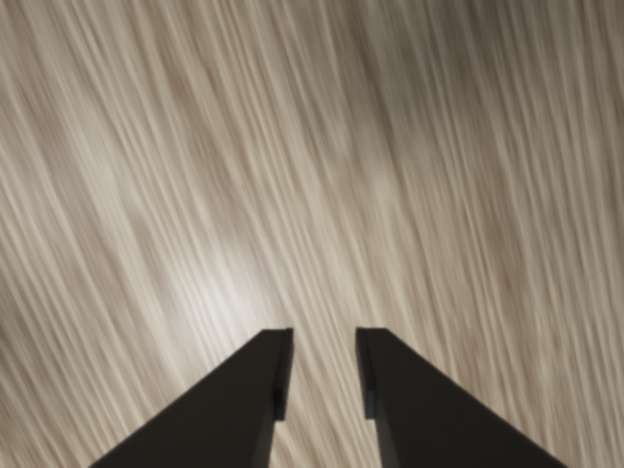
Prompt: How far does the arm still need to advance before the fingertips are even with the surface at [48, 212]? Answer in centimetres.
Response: 9.8 cm in the pointing direction.

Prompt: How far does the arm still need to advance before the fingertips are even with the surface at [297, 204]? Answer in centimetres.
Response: 10.4 cm in the pointing direction.

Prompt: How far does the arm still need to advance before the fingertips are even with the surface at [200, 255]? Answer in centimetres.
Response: 10.1 cm in the pointing direction.

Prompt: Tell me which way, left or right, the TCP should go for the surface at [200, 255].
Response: For the surface at [200, 255], it's left.

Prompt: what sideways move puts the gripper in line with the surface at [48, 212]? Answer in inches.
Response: It comes to 5.3 in to the left.

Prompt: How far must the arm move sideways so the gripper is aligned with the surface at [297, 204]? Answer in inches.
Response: Maybe 0.5 in to the left.

